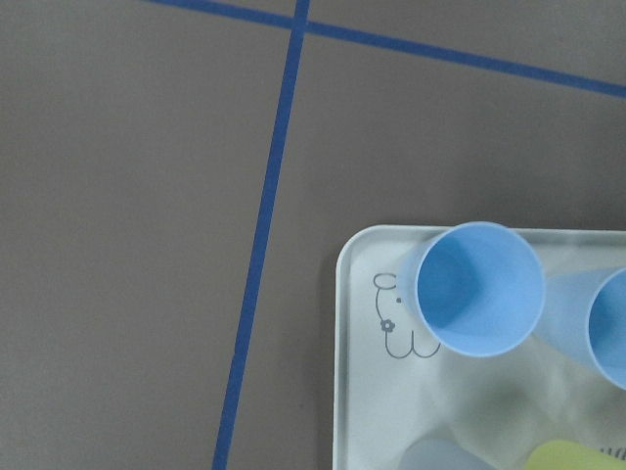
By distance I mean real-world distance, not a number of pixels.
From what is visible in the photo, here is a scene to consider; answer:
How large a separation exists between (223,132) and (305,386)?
0.185 m

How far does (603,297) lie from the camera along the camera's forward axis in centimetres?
32.3

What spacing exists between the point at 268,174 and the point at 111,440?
0.680 feet

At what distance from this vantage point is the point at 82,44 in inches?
12.18

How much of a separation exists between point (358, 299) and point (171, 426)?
6.02 inches

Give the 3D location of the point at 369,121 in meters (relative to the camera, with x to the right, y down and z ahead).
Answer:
(0.040, -0.083, 0.326)

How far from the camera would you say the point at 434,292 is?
31.8 cm

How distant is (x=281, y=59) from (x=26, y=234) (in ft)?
0.688

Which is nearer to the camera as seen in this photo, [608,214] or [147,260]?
[147,260]

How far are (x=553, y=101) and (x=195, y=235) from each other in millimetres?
280

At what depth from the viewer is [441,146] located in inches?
13.00

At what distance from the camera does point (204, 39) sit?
31.7cm

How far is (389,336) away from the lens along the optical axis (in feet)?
1.053

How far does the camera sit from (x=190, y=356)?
1.014 feet

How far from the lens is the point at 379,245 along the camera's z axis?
1.057 feet

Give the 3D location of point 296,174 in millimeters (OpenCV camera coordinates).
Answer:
(-12, -44, 320)

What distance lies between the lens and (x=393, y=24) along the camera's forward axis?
1.083ft

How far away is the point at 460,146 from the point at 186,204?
0.200m

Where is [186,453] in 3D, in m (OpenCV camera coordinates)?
(-0.086, 0.146, 0.307)

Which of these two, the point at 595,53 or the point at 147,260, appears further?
the point at 595,53

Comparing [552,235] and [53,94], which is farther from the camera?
[552,235]
